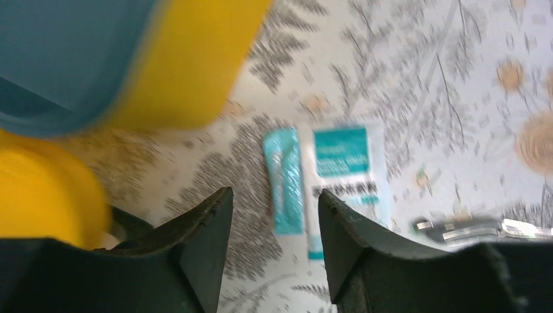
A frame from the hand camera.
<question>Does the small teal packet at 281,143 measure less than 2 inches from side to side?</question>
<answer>Yes</answer>
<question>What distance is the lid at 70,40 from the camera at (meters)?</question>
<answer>Close to 0.092 meters.</answer>
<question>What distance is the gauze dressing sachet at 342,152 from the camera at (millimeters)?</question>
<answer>That's 193 millimeters.</answer>
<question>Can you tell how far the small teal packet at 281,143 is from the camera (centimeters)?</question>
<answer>The depth is 19.5 centimeters.</answer>
